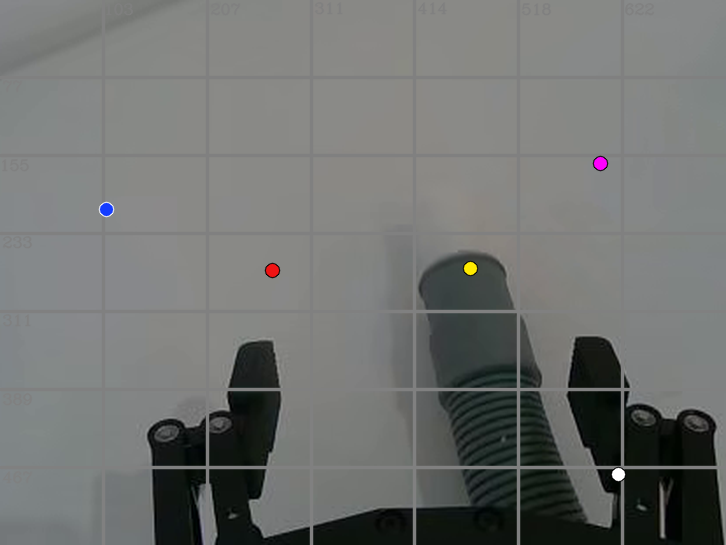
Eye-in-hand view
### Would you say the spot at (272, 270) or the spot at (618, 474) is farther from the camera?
spot at (272, 270)

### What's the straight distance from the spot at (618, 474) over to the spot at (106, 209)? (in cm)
22.8

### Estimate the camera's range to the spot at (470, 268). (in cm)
19.5

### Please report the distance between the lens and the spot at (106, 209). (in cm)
28.8

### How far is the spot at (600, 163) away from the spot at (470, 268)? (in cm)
8.9

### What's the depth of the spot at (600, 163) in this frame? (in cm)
25.1

